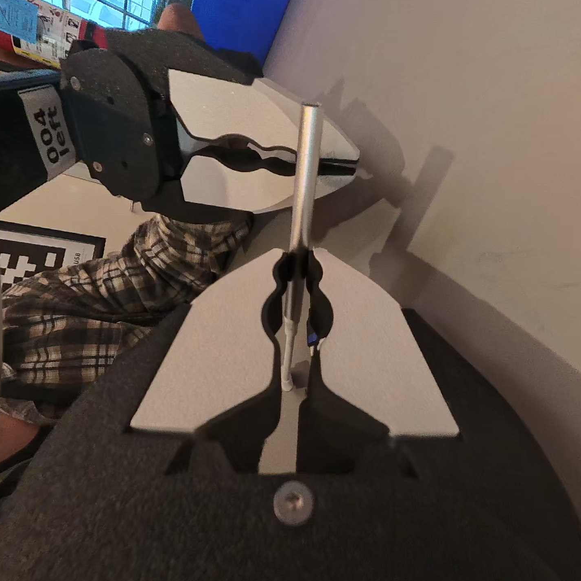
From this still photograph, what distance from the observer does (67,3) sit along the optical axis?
12.094ft

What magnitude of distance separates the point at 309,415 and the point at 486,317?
0.126 meters

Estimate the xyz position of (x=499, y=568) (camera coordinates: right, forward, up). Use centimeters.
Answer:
(2.8, 4.4, -3.7)

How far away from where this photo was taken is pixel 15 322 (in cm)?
39.7

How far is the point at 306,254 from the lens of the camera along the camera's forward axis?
127 millimetres

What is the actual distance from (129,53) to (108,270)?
0.346m

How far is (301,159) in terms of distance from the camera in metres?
0.105

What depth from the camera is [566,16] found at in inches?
4.27

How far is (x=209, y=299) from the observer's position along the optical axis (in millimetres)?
98

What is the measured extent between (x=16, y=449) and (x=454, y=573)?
0.452 meters

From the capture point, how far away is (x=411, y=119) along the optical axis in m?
0.169

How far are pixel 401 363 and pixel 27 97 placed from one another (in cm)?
18.6

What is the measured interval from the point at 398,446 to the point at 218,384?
0.039 m

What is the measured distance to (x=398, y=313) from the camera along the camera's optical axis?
93 mm

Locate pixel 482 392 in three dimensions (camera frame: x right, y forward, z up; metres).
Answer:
(0.042, 0.071, -0.022)

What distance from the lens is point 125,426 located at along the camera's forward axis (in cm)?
6.5

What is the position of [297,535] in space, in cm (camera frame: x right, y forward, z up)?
(0.1, 4.7, -3.4)

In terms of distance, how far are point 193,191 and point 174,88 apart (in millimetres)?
48
